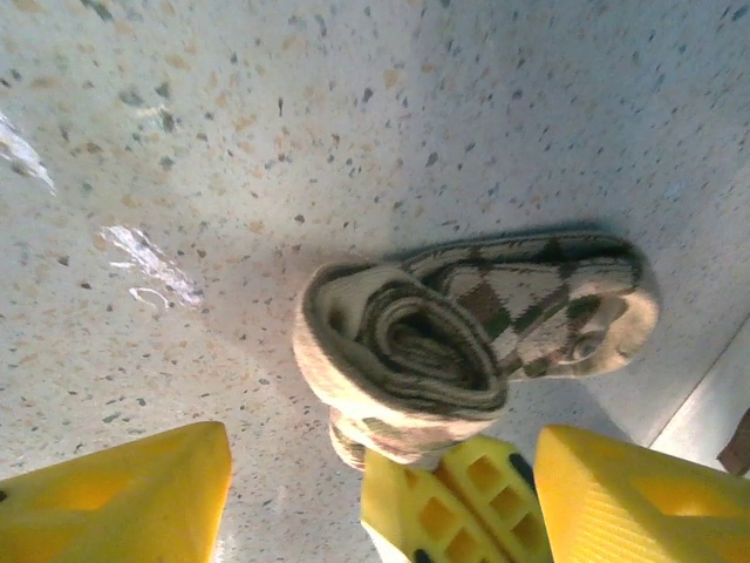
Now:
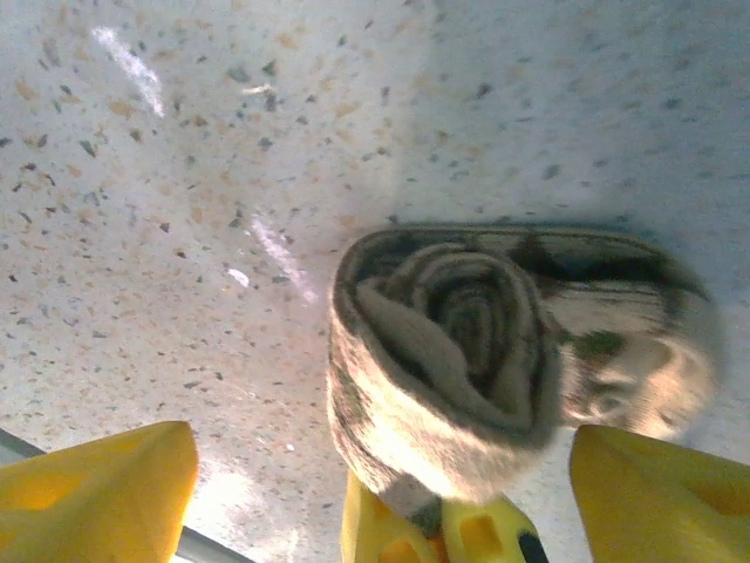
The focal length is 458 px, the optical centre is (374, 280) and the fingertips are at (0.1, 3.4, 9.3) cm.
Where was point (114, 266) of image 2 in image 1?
[6, 311]
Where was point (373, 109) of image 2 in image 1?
[270, 120]
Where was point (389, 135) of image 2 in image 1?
[288, 142]
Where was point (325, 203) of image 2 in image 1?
[233, 213]
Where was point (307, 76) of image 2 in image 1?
[202, 94]
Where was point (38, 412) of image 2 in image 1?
out of view
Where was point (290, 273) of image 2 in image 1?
[205, 286]
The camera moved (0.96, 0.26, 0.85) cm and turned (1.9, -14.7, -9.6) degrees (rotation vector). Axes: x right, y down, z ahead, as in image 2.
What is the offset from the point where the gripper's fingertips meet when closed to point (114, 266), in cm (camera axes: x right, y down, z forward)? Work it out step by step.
Same point in image 1: (6, 311)
Lens distortion: small
With the camera's turn undone = (6, 311) rotated by (-1.9, 14.7, 9.6) degrees = (168, 277)
Shift in x = 168 - 114 = 54 px
Pixels from centre = 168 - 374 = -206 px
Depth = (focal length × move right - pixels from centre × move ahead) / shift = (458 × 0.96 - (-206) × 0.85) / 54 = (439.68 - (-175.1)) / 54 = 614.78 / 54 = 11.4 cm
Right of the camera = (x - centre x) × depth / focal length = (114 - 374) × 11.4 / 458 = -6.5 cm
Down from the camera = (y - centre y) × depth / focal length = (266 - 280) × 11.4 / 458 = -0.3 cm
From the fingertips = (right, down, depth) - fingertips = (-6.5, -0.3, 11.4) - (0.1, 3.4, 9.3) = (-6.6, -3.7, 2.1) cm
Between the fingers? no
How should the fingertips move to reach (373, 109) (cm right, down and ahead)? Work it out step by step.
Same point in image 1: (270, 120)
Lens distortion: small
With the camera's turn undone = (270, 120) rotated by (-1.9, 14.7, 9.6) degrees = (415, 134)
Shift in x = 415 - 373 = 42 px
Pixels from centre = 415 - 374 = 41 px
Depth = (focal length × move right - pixels from centre × move ahead) / shift = (458 × 0.96 - 41 × 0.85) / 42 = (439.68 - 34.85) / 42 = 404.83 / 42 = 9.6 cm
Right of the camera = (x - centre x) × depth / focal length = (373 - 374) × 9.6 / 458 = 0.0 cm
Down from the camera = (y - centre y) × depth / focal length = (109 - 280) × 9.6 / 458 = -3.6 cm
From the fingertips = (right, down, depth) - fingertips = (0.0, -3.6, 9.6) - (0.1, 3.4, 9.3) = (-0.1, -7.0, 0.3) cm
Between the fingers? no
